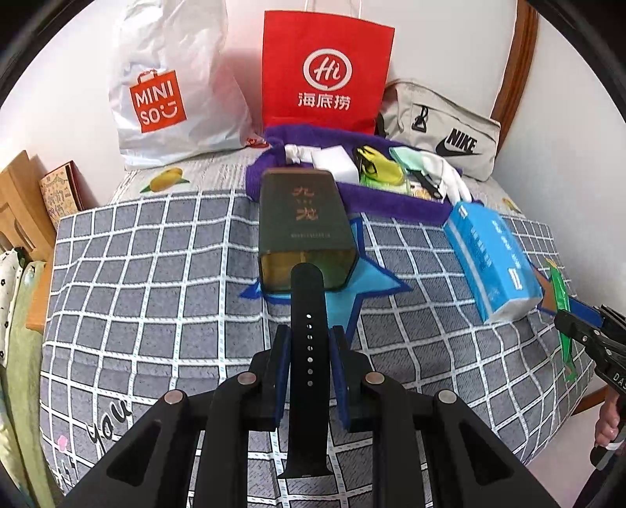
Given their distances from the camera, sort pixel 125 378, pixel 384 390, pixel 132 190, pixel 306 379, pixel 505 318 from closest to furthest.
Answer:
1. pixel 384 390
2. pixel 306 379
3. pixel 125 378
4. pixel 505 318
5. pixel 132 190

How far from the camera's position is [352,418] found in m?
0.066

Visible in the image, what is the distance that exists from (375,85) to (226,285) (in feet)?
1.399

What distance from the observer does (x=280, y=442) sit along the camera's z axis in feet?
0.450

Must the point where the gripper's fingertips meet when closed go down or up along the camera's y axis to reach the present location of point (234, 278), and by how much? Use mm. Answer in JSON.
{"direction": "up", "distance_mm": 28}

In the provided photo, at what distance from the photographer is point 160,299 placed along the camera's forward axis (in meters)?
0.201

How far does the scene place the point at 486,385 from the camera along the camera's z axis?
7.00 inches

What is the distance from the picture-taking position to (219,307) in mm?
201

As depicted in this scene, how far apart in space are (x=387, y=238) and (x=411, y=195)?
0.071m

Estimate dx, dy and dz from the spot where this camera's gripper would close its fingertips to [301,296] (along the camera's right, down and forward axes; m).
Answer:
(-0.004, -0.021, 0.004)

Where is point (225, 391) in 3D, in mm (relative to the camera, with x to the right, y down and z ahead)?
(-28, 40, 70)

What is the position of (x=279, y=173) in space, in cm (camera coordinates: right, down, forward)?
(-3.1, -10.2, 23.5)

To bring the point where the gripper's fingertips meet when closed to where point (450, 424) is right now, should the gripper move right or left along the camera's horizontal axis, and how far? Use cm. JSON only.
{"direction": "right", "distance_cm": 4.3}

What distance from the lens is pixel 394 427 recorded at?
0.055 m

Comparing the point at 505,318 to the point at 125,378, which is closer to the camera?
the point at 125,378

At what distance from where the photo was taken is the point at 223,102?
0.292m

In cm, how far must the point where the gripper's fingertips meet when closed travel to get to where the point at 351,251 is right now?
8.2

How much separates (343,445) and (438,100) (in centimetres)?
59.5

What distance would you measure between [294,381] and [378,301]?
0.145 metres

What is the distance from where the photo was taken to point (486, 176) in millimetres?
453

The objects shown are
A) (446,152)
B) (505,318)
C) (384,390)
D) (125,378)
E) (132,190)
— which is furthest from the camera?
(446,152)

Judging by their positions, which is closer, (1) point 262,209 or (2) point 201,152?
(1) point 262,209

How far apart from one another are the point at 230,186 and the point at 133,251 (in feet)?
0.537

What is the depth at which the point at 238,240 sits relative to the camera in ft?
0.806

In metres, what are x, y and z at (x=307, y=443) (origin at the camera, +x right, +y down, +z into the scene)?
(-0.001, 0.078, 0.089)

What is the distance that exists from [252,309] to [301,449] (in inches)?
5.44
